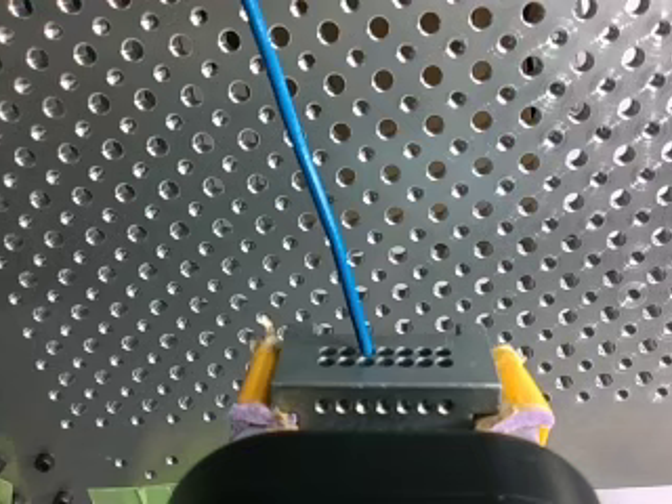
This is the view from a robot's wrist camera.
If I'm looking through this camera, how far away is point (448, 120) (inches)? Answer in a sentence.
Looking through the camera, point (448, 120) is about 10.5 in away.
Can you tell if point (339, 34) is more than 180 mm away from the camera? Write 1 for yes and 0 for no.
1
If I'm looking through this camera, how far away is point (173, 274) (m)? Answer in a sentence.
Point (173, 274) appears at a camera distance of 0.310 m.
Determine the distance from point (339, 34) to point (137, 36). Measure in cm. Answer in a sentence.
Measured in 3D, the distance from point (339, 34) to point (137, 36) is 8.1 cm.
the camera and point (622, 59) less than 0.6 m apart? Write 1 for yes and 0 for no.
1
